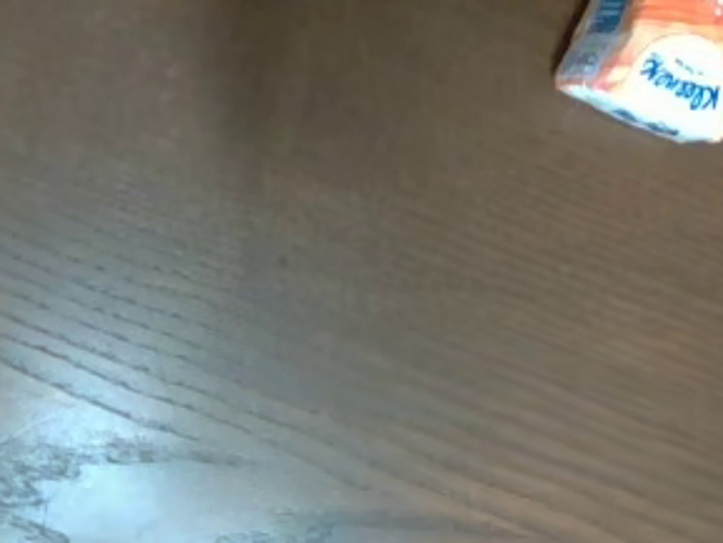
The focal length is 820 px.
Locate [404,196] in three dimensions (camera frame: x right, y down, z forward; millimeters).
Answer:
(14, -26, 280)

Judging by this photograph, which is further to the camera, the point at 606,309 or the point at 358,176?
the point at 606,309

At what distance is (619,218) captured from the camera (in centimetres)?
29.6

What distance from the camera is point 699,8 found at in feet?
0.840

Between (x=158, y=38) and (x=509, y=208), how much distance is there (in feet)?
0.428

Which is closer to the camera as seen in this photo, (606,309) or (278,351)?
(278,351)

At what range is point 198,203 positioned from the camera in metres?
0.268

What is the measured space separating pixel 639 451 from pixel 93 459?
199 millimetres

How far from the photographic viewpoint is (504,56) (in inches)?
11.10

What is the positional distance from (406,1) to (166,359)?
144mm

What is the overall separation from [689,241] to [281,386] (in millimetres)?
158

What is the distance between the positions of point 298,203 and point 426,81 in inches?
2.35

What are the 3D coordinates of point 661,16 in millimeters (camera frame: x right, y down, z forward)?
(92, -78, 255)

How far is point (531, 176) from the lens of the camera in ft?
0.945

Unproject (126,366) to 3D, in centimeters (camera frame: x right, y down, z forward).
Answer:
(-7.9, 3.2, 26.9)

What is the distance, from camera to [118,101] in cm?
26.0

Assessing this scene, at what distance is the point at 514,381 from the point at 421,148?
0.295ft

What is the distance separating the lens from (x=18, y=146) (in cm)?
25.6

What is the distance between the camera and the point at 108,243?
264 millimetres

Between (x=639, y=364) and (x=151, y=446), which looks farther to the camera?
(x=639, y=364)

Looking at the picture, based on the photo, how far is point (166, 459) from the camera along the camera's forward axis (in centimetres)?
27.4
